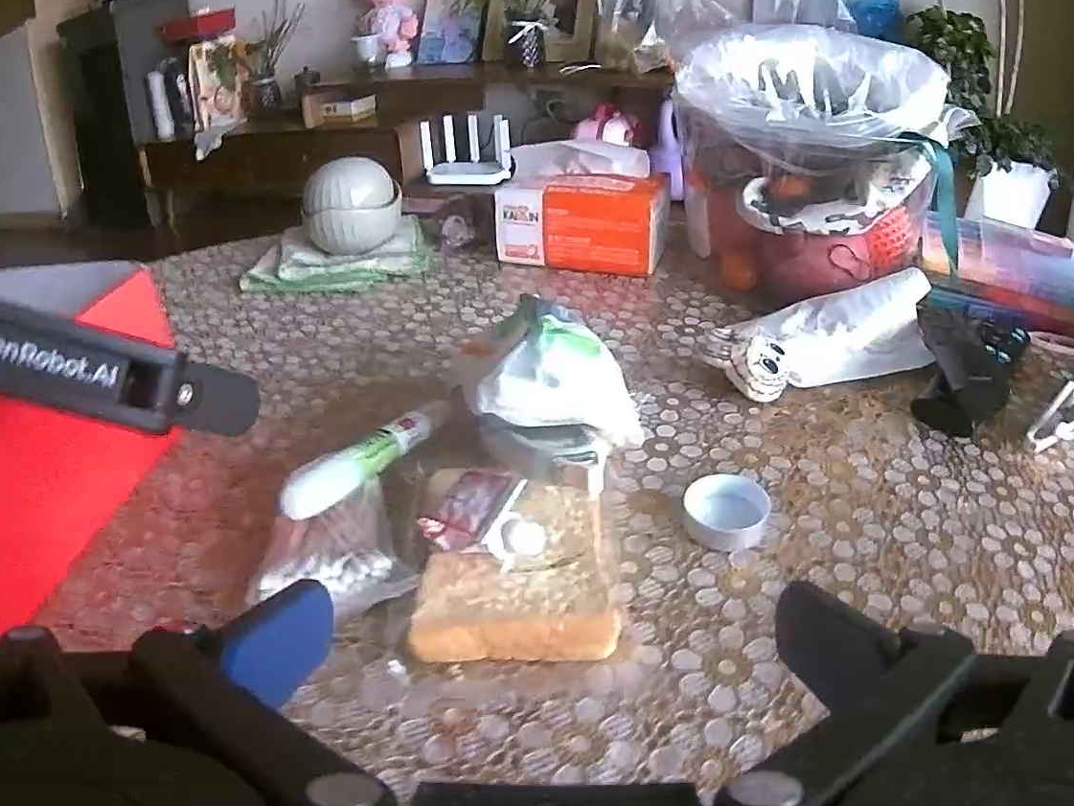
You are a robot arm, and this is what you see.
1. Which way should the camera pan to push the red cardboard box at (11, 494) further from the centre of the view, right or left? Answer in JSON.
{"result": "right"}
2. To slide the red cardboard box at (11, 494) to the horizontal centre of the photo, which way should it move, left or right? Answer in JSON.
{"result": "right"}
